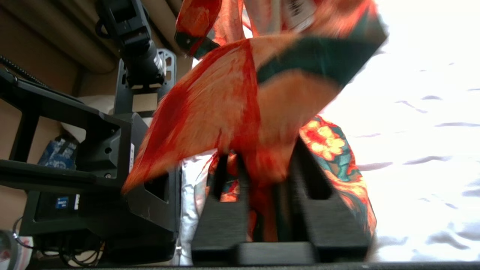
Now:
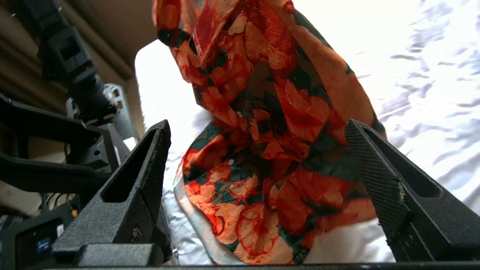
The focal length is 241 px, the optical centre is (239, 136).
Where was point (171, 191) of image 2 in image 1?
[192, 186]
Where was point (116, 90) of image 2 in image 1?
[169, 58]
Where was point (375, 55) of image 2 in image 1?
out of view
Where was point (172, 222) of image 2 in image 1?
[185, 219]
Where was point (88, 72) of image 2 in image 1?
[140, 38]
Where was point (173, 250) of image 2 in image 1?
[177, 248]
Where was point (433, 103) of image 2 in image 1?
out of view
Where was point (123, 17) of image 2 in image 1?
out of view
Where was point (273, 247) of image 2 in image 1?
out of view
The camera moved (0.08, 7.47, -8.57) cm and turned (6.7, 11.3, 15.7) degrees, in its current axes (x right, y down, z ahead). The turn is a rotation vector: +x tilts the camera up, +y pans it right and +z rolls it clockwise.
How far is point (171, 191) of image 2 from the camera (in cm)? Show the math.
Match in image 1: (192, 186)
Lens distortion: small
Corrected for the turn = (192, 186) rotated by (-6.7, -11.3, -15.7) degrees = (159, 239)
Shift in y = 239 − 191 = 48 px
Pixels from centre = 239 − 136 = 103 px
Depth = (focal length × move down − pixels from centre × move ahead) ÷ shift = (241 × 7.47 − 103 × (-8.57)) ÷ 48 = (1800.27 − (-882.71)) ÷ 48 = 2682.98 ÷ 48 = 55.9 cm
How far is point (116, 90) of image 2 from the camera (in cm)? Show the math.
Match in image 1: (169, 58)
Lens distortion: small
Corrected for the turn = (169, 58) rotated by (-6.7, -11.3, -15.7) degrees = (100, 112)
Shift in y = 112 − 90 = 22 px
Pixels from centre = 112 − 136 = -24 px
Depth = (focal length × move down − pixels from centre × move ahead) ÷ shift = (241 × 7.47 − (-24) × (-8.57)) ÷ 22 = (1800.27 − 205.68) ÷ 22 = 1594.59 ÷ 22 = 72.5 cm
